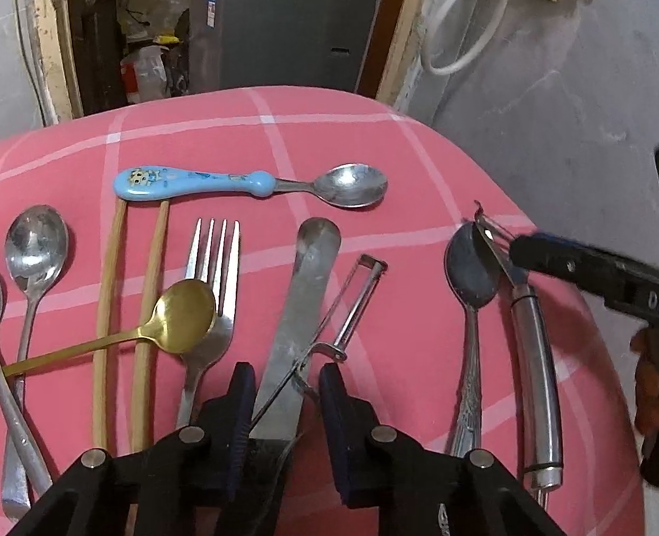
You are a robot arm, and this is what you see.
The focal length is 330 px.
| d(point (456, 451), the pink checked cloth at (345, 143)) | 18.6 cm |
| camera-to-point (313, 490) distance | 9.9 cm |
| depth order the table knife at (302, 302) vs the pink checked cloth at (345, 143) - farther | the pink checked cloth |
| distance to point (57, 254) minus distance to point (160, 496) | 7.0 cm |
